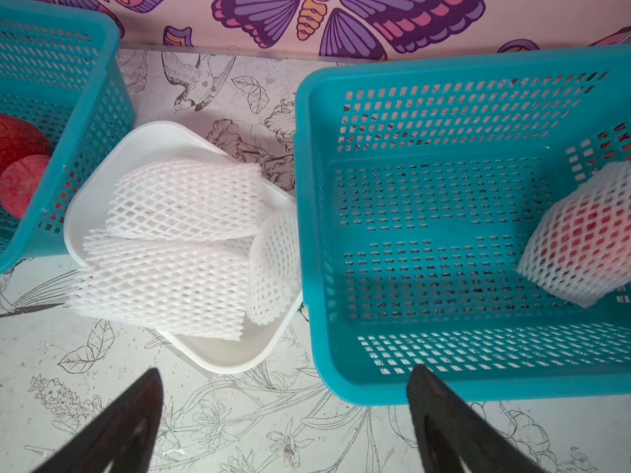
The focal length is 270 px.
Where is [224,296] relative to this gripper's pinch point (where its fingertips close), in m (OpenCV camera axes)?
(-0.067, -0.001, 0.125)

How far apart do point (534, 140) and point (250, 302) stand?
37.8 centimetres

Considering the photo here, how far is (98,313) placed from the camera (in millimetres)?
196

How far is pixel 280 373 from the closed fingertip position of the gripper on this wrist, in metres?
0.208

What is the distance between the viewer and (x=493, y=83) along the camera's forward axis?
277 millimetres

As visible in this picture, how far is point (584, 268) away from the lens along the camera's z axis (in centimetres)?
27.2

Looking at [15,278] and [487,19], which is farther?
[487,19]

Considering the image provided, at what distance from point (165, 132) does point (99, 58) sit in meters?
0.083

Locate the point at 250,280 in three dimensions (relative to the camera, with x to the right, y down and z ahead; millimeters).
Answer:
(-57, 35, 223)

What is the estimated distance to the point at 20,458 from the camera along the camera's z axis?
24.1 centimetres

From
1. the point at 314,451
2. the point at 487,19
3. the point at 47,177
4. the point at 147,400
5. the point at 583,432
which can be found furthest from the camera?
the point at 487,19

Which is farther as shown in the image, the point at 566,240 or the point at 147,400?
the point at 566,240

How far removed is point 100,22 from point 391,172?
351 mm

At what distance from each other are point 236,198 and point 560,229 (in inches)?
12.22

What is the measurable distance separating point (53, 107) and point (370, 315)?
493 mm

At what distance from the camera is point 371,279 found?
31.1cm

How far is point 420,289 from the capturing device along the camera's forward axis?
1.025 feet

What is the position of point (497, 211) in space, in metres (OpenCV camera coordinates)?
(0.211, -0.028, 0.341)

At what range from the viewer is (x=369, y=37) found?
0.378 m

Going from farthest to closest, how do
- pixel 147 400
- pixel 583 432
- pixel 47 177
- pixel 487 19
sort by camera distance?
pixel 487 19
pixel 583 432
pixel 47 177
pixel 147 400

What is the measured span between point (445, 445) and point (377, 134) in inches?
11.17

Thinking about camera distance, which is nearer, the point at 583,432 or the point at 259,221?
the point at 259,221

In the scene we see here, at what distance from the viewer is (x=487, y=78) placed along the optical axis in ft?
0.889

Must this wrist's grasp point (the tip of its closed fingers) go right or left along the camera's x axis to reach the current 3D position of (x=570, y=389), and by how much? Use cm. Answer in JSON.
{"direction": "right", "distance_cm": 17.7}

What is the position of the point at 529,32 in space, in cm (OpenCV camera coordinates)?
(26.9, -24.3, 37.1)

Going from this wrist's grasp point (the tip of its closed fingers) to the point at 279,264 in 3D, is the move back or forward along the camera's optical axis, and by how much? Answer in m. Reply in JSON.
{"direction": "forward", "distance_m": 0.118}

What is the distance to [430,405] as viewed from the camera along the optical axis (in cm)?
8.7
